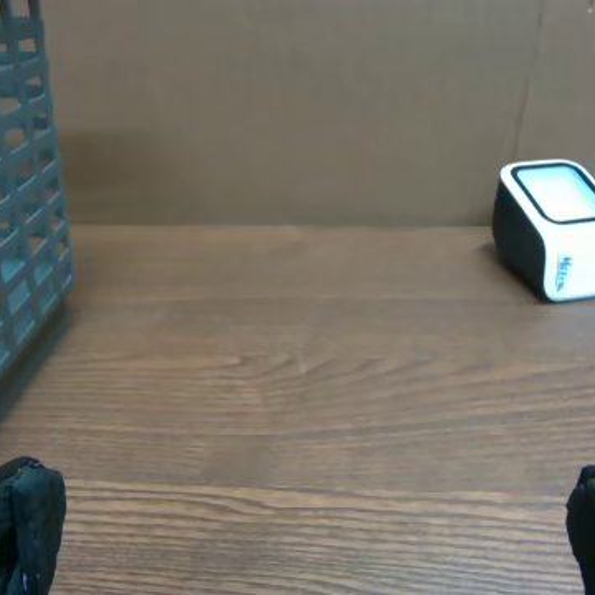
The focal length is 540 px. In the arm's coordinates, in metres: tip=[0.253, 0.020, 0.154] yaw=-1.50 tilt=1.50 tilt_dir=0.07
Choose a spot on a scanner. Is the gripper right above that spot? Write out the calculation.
Scanner: pixel (566, 230)
Going straight down, the gripper lands: below the image
Error right in the image ≈ 0.211 m
Error up in the image ≈ 0.347 m
Image right, in the arm's axes = (cos(yaw), sin(yaw)) = (cos(-1.50), sin(-1.50)) = (0.071, -0.997)
Image up, in the arm's axes = (-sin(yaw), cos(yaw)) = (0.997, 0.071)
Move = error right × image right + error up × image up = 0.211 × (0.071, -0.997) + 0.347 × (0.997, 0.071) = (0.361, -0.186) m
Goal = tip + move = (0.253, 0.020) + (0.361, -0.186) = (0.614, -0.166) m
Length of the move = √(0.361² + (-0.186)²) = 0.406 m
Lined up (within 0.02 m)? 0.406 ≥ 0.02, so no
